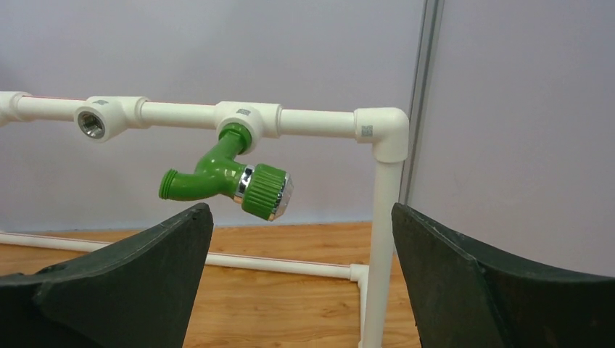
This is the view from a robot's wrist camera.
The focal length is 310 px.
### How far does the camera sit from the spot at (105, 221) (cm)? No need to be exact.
That's 81 centimeters.

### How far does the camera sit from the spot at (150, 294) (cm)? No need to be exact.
That's 9 centimeters.

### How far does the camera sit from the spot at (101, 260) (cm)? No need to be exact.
That's 8 centimeters.

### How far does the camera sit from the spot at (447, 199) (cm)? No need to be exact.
That's 61 centimeters.

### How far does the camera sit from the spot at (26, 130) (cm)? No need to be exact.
That's 70 centimeters.

